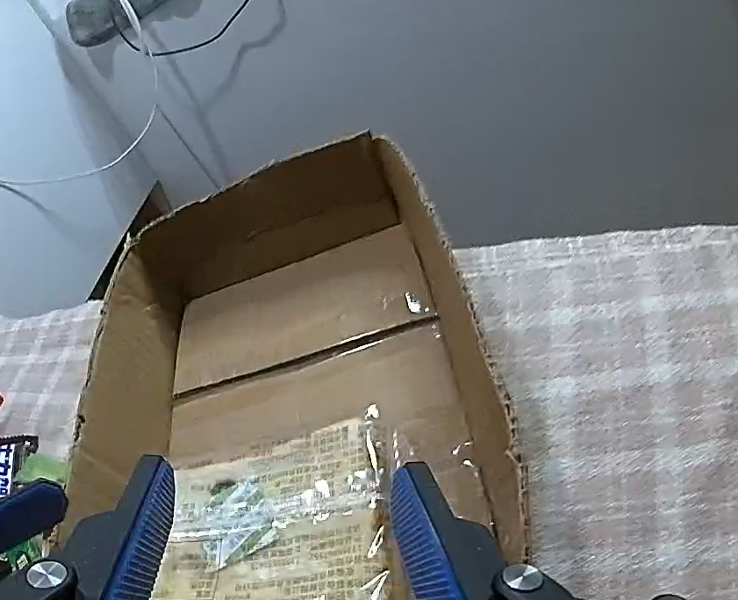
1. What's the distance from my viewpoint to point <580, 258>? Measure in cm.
Its depth is about 27.1 cm.
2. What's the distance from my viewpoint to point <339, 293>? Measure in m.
I'd estimate 0.301 m.
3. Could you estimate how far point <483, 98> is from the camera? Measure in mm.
I'd estimate 641 mm.
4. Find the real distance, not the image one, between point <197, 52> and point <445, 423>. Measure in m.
roughly 0.617 m
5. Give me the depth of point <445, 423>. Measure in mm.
Its depth is about 230 mm.
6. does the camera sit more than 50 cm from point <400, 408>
no
